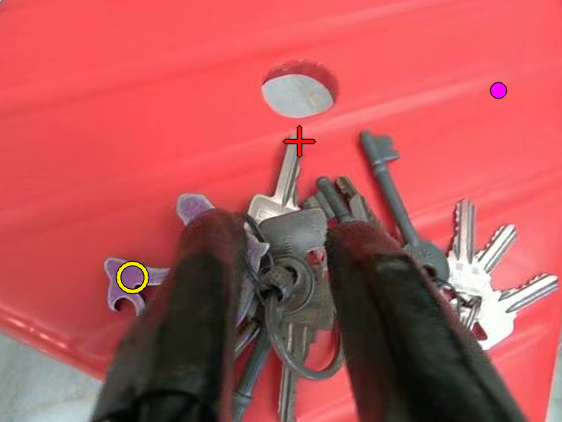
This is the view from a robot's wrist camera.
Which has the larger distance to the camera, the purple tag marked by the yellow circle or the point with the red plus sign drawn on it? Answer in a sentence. That would be the point with the red plus sign drawn on it.
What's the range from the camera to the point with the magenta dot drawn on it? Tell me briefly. Roughly 0.175 meters from the viewpoint.
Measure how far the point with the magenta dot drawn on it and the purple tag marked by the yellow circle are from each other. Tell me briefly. Straight line: 0.162 meters.
